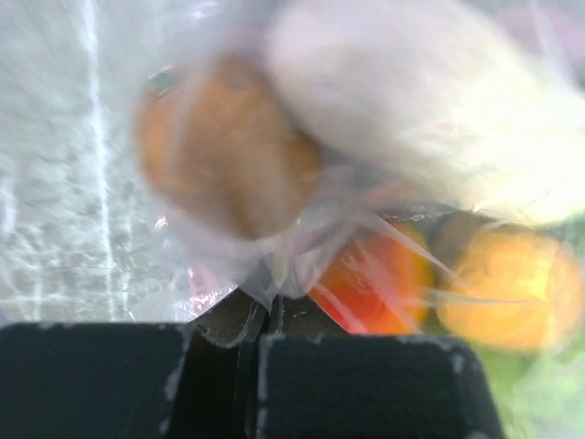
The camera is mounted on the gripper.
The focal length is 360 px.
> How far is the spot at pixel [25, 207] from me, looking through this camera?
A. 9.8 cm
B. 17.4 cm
B.
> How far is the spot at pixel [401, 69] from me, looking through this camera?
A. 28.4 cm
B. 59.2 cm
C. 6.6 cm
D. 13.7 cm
D.
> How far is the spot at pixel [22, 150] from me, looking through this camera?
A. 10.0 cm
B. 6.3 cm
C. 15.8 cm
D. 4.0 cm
C.
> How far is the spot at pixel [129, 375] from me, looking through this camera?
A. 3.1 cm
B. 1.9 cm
A.
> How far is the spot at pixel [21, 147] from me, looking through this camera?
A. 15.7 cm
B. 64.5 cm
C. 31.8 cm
A.
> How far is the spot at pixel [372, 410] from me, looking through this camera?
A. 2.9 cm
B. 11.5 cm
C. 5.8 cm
A.
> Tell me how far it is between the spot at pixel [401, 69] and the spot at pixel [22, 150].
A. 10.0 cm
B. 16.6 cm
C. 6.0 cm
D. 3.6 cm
B.
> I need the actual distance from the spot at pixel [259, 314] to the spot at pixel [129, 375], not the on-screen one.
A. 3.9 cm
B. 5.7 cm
B.
